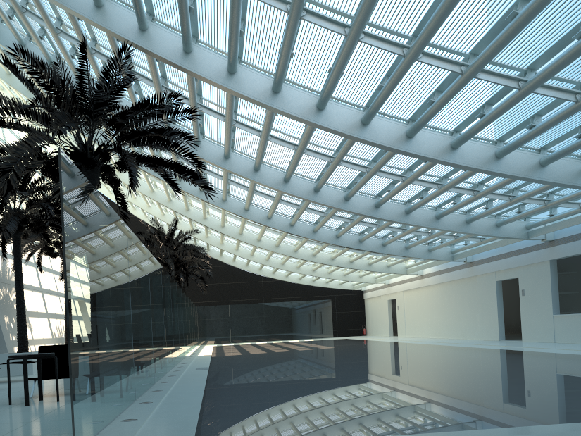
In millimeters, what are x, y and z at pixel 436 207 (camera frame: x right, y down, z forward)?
(4490, -287, 19359)

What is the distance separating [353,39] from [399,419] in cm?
608

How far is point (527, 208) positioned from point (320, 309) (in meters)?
24.8

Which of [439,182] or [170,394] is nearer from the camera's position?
[170,394]

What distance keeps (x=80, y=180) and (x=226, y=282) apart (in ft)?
121

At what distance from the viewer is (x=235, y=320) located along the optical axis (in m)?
41.1

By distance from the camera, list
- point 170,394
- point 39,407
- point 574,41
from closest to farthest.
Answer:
point 39,407 < point 170,394 < point 574,41

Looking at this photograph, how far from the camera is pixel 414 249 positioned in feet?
83.0

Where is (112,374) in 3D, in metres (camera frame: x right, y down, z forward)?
(-2.11, 1.83, 7.02)

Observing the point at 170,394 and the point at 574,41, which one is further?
the point at 574,41

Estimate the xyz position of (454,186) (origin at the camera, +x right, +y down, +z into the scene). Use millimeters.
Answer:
(4032, -742, 15627)

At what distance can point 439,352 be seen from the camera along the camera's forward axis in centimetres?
1815

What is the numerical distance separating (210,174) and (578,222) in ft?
38.4

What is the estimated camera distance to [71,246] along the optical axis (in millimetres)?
5506

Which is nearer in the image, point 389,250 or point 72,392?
point 72,392

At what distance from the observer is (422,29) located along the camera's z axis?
30.8 ft

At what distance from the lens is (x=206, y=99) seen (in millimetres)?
15946

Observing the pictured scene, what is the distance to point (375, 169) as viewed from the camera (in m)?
15.5

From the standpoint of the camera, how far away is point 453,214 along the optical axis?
1932 cm

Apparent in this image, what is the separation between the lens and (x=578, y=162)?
528 inches

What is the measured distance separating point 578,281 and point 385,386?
1458 cm

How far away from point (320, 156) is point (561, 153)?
18.9ft

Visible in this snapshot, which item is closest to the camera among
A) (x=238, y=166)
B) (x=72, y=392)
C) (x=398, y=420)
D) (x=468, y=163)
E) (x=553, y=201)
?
(x=72, y=392)
